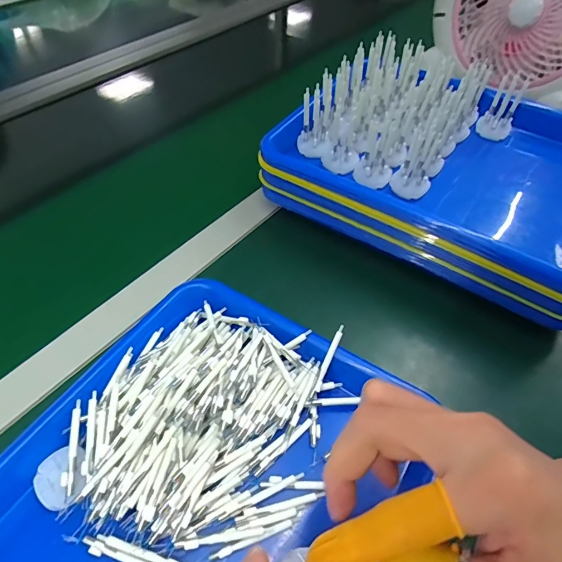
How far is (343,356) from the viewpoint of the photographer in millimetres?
315

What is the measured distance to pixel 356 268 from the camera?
17.30 inches

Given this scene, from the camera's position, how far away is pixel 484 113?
44.1 cm

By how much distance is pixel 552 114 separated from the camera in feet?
1.39

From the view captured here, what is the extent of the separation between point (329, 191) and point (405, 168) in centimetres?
7.8

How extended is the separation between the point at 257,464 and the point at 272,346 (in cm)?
8.5

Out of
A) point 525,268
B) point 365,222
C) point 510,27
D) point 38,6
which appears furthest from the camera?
point 38,6

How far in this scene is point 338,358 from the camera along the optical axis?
315 mm

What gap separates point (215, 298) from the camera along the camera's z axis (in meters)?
0.35

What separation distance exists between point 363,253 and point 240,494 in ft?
0.84

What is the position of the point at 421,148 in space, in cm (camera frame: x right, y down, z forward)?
(12.9, -12.1, 37.0)

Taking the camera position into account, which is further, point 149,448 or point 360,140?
point 360,140

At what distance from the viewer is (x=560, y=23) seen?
472 mm

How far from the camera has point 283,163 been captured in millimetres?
388

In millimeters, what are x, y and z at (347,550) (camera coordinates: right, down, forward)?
(26, 106, 159)

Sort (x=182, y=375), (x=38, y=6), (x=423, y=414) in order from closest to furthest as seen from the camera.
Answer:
(x=423, y=414) < (x=182, y=375) < (x=38, y=6)

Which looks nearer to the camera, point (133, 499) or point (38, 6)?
point (133, 499)

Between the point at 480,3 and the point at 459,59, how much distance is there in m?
0.07

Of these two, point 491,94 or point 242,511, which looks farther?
point 491,94

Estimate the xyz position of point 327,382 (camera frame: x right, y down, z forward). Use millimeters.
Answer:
(36, 79, 315)

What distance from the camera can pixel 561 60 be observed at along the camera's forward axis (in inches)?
19.88

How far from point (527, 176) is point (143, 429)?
0.41 metres

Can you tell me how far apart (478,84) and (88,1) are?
101.6 centimetres
